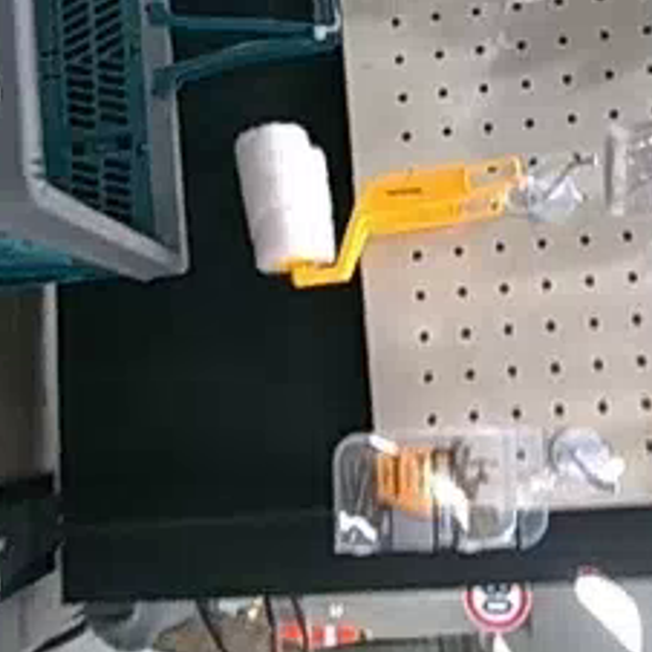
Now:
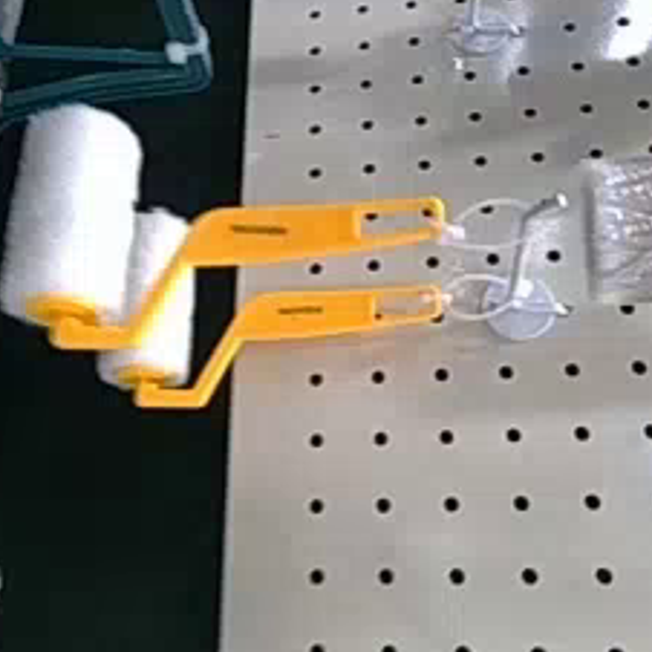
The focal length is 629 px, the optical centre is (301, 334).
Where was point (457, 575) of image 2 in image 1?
[512, 370]
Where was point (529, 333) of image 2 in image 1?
[558, 216]
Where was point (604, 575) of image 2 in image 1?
[598, 365]
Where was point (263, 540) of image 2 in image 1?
[393, 359]
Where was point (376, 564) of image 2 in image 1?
[463, 367]
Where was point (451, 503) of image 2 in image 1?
[508, 329]
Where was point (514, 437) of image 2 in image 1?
[547, 285]
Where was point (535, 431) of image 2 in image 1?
[560, 281]
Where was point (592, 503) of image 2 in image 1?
[594, 323]
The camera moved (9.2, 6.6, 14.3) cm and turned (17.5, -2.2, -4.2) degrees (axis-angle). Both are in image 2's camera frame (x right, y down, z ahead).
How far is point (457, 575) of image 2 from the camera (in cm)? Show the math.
In image 1: (512, 370)
Lens distortion: small
Corrected for the turn = (512, 370) rotated by (-17.5, 2.2, 4.2) degrees = (545, 593)
Parallax in x = 545 - 457 = 88 px
Pixels from centre = 545 - 301 = 244 px
Depth = (focal length × move right - pixels from centre × move ahead) / parallax = (629 × 9.2 - 244 × 14.3) / 88 = (5786.8 - 3489.2) / 88 = 2297.6 / 88 = 26.1 cm
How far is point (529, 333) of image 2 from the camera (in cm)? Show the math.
In image 1: (558, 216)
Lens distortion: small
Corrected for the turn = (558, 216) rotated by (-17.5, 2.2, 4.2) degrees = (586, 430)
Parallax in y = 430 - 333 = 97 px
Pixels from centre = 430 - 334 = 96 px
Depth = (focal length × move down - pixels from centre × move ahead) / parallax = (629 × 6.6 - 96 × 14.3) / 97 = (4151.4 - 1372.8) / 97 = 2778.6 / 97 = 28.6 cm
